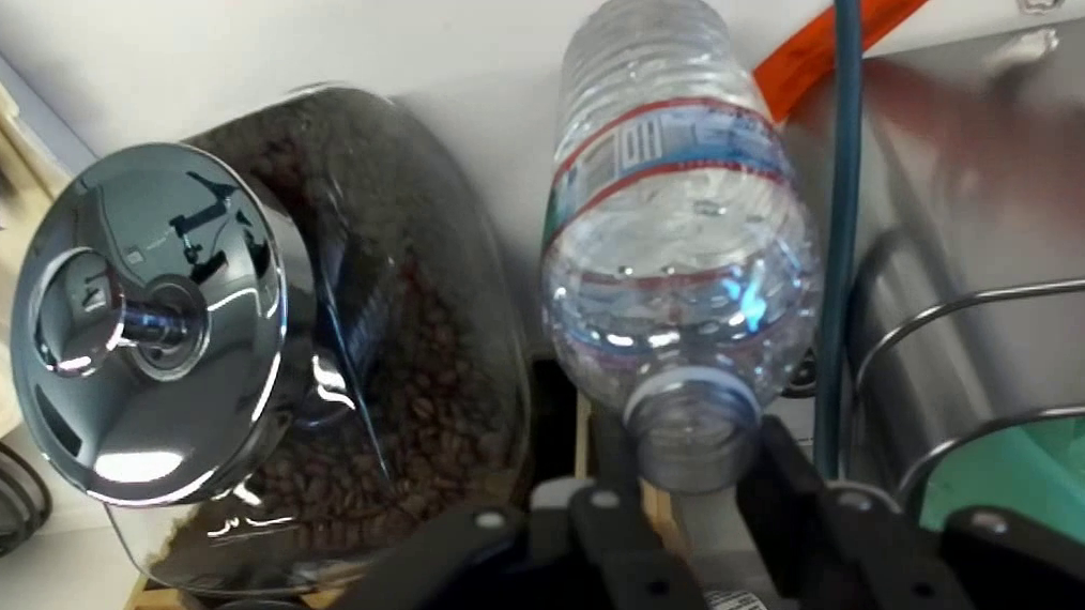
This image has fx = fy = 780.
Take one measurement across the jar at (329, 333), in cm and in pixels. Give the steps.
True size ≈ 19.9 cm
Endpoints: (32, 432), (502, 277)
Size in pixels = √((502 - 32)² + (432 - 277)²) = 495 px
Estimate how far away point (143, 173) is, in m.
0.274
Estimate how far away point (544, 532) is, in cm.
12.7
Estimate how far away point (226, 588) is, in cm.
35.6
